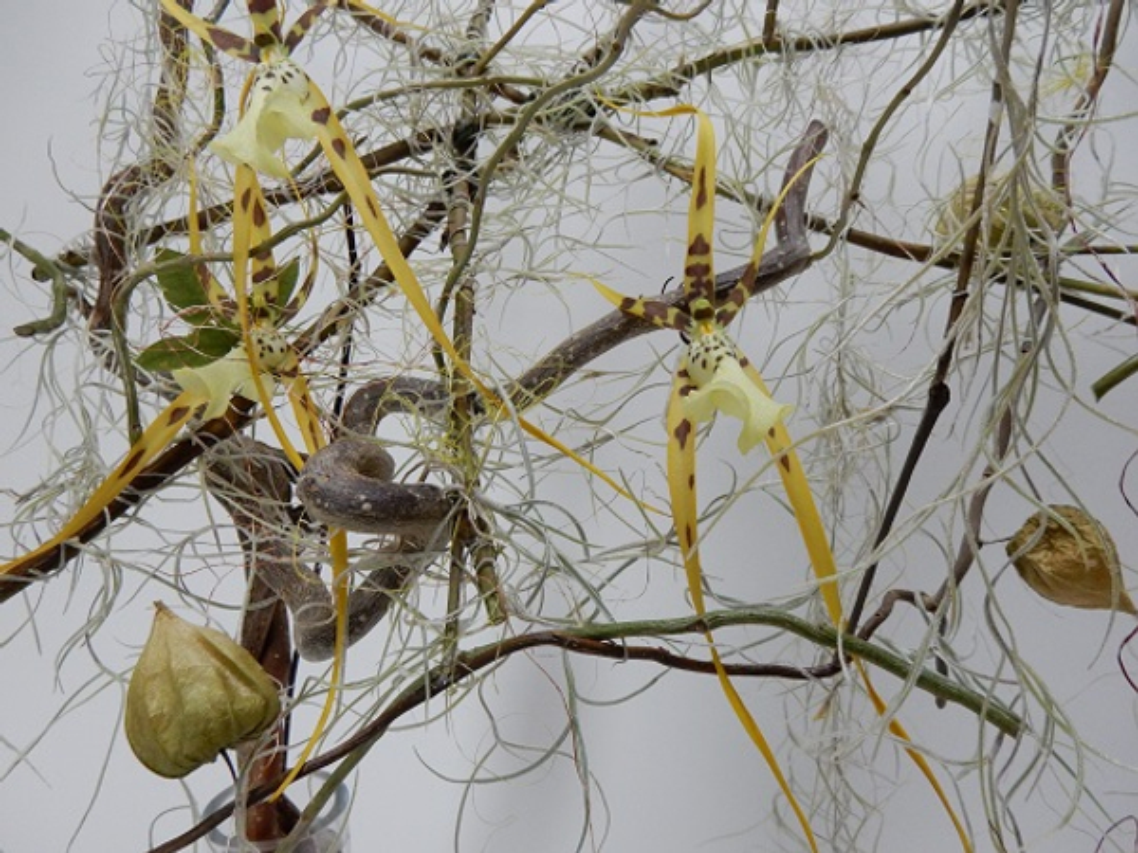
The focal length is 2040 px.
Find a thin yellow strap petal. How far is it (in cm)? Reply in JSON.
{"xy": [404, 270], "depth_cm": 53.2}
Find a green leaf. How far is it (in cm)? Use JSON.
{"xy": [188, 349], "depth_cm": 62.2}
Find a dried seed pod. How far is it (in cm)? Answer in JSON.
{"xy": [194, 696], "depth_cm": 57.5}
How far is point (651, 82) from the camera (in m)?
0.687
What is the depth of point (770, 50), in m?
0.679
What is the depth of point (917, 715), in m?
0.823
